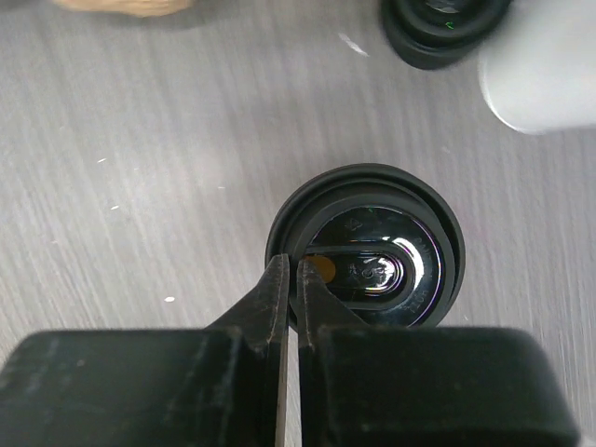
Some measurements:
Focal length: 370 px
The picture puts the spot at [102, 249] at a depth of 26.9cm.
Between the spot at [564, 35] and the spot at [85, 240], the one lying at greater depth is the spot at [85, 240].
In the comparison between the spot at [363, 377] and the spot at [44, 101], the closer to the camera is the spot at [363, 377].
